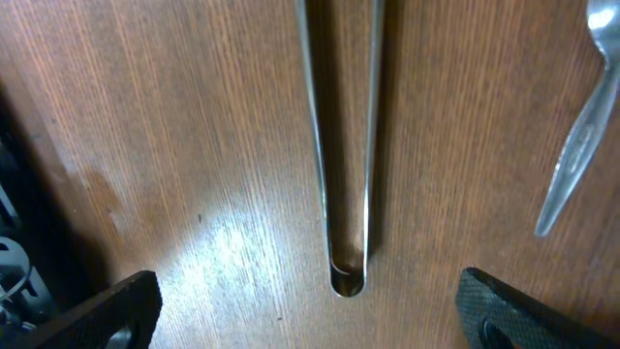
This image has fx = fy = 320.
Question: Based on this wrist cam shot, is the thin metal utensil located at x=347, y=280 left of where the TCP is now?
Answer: No

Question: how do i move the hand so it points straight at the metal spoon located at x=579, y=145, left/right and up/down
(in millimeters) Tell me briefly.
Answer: Slide 123 mm right and 22 mm up.

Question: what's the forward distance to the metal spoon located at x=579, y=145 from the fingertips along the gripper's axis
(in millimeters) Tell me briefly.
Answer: I'd say 63 mm.

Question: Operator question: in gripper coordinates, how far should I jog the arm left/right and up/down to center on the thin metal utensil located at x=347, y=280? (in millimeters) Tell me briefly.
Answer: You'd move 24 mm right and 75 mm down.

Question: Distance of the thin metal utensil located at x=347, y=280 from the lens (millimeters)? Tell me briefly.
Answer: It's about 199 mm away.

